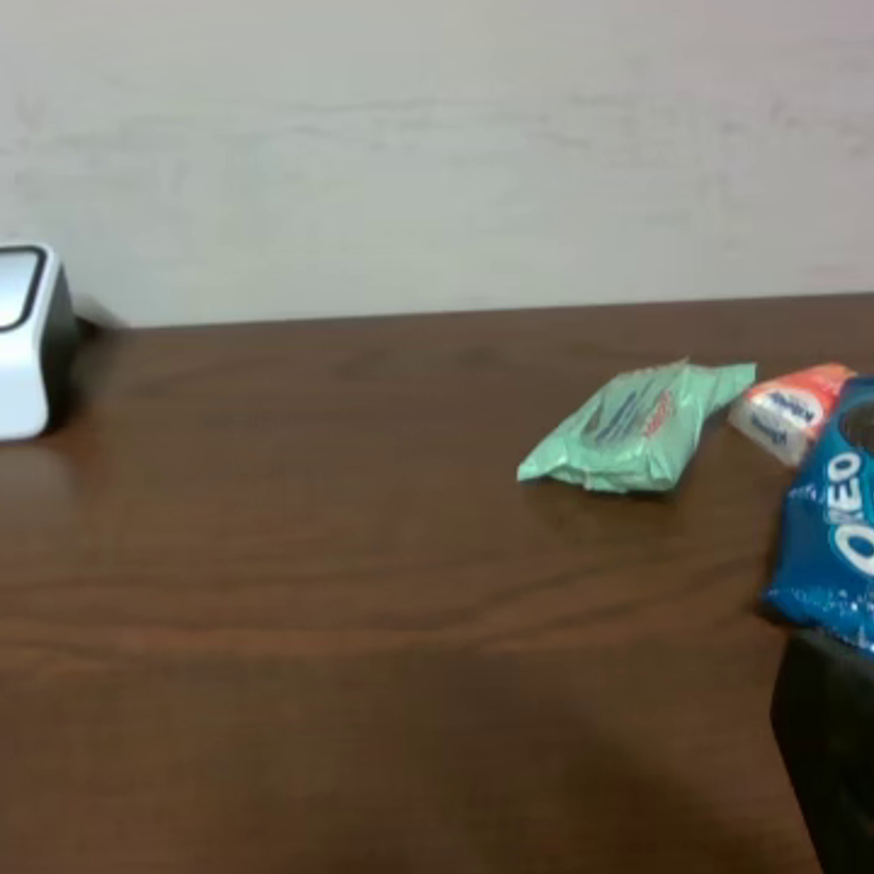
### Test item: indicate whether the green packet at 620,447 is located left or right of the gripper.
right

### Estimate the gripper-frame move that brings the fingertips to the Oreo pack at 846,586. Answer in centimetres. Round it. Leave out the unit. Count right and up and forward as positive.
19, -11, 19

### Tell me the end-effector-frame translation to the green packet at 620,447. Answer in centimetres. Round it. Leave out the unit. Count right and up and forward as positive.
13, -10, 29

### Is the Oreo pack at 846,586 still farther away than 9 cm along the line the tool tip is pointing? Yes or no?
Yes

